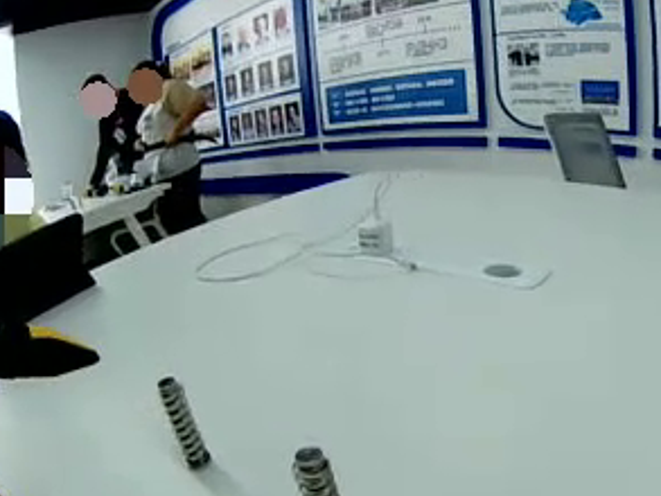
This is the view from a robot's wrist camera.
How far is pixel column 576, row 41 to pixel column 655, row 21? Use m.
0.38
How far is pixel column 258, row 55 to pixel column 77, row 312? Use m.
3.15
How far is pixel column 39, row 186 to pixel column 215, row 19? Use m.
2.18
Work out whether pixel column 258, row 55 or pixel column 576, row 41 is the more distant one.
pixel column 258, row 55
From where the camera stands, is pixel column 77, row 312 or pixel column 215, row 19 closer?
pixel column 77, row 312
